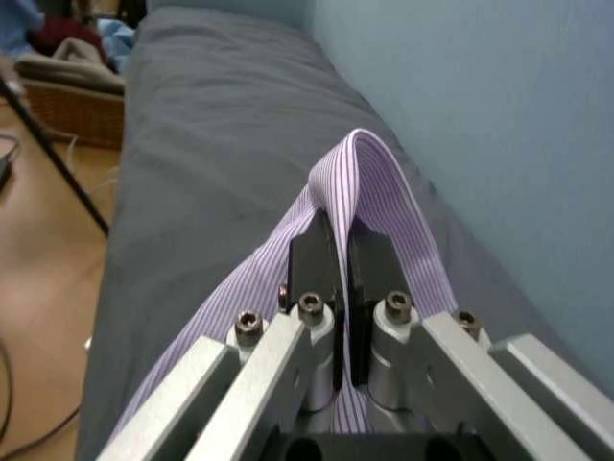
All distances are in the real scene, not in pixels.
(1) How far from point (x=418, y=139) is point (x=596, y=352)?
Solution: approximately 422 millimetres
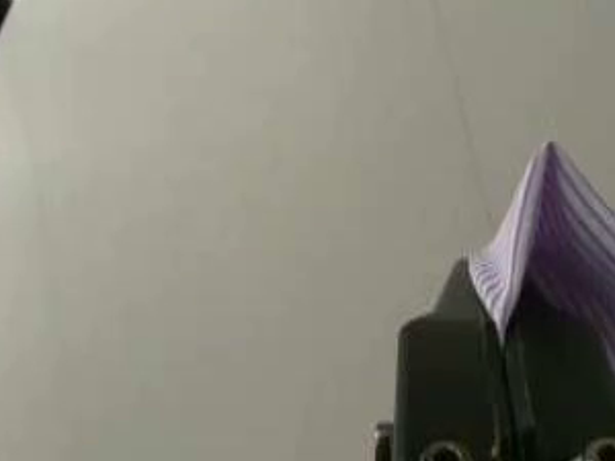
(2) How far from point (x=273, y=347) is point (x=242, y=134)?
Solution: approximately 230 millimetres
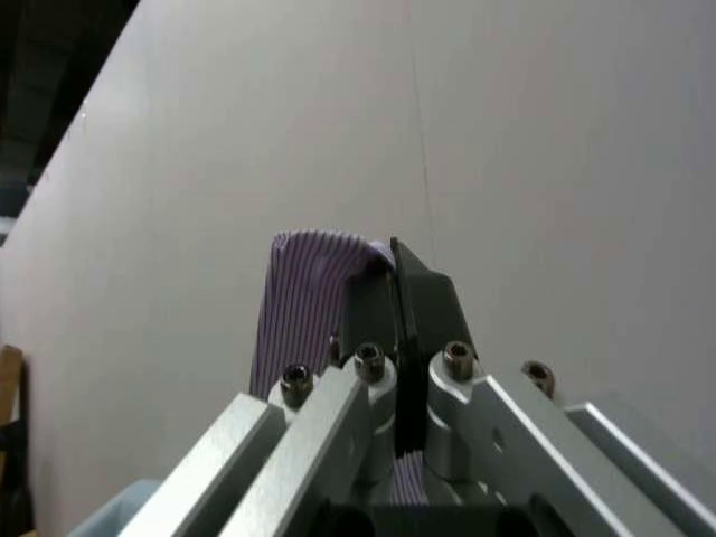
(3) How far from point (x=637, y=92) is point (x=559, y=293)?
Solution: approximately 184 millimetres
